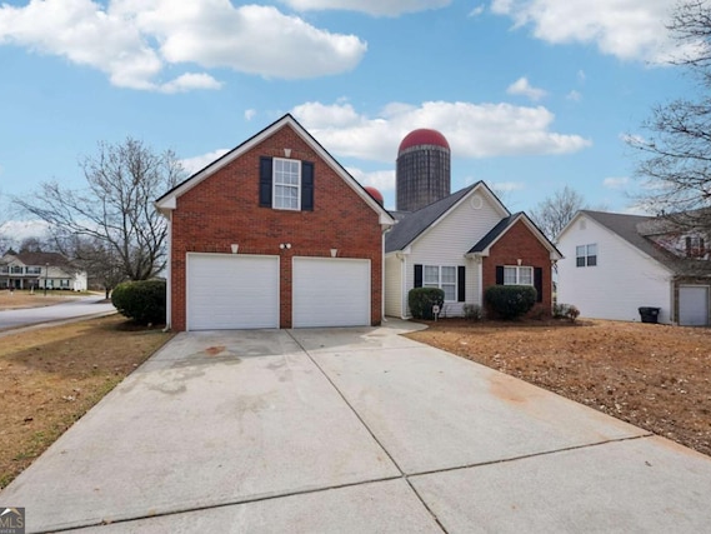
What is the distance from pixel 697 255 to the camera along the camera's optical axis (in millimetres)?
13897

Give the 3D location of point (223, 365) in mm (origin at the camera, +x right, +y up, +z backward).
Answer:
(-2448, -1819, -6925)

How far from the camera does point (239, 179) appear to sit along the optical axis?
11673 millimetres

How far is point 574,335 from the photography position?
36.3 ft

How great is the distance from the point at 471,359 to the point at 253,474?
18.3ft

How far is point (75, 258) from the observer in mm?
19015

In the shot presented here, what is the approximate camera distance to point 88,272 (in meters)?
20.5

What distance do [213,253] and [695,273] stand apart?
1763cm

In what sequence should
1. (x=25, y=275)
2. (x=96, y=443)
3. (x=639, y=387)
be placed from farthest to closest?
1. (x=25, y=275)
2. (x=639, y=387)
3. (x=96, y=443)

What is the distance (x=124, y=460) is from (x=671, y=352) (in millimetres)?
10855

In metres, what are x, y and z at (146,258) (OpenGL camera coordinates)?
(-10.73, 0.45, -19.17)

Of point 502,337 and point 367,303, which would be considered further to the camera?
point 367,303

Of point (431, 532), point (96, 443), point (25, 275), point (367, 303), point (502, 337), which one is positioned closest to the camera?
point (431, 532)

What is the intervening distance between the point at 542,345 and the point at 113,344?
10398mm

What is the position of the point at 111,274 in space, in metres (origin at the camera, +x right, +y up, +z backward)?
(-13.71, -0.42, -20.93)

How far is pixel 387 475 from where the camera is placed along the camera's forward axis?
10.6 feet

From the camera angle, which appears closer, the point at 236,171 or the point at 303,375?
the point at 303,375

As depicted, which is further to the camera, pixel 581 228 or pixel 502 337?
pixel 581 228

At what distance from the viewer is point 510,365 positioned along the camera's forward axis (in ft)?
23.8

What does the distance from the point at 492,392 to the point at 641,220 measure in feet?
83.8

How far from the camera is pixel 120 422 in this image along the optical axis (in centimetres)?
425

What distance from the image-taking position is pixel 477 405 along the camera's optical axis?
508 cm

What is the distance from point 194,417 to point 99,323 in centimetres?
1314
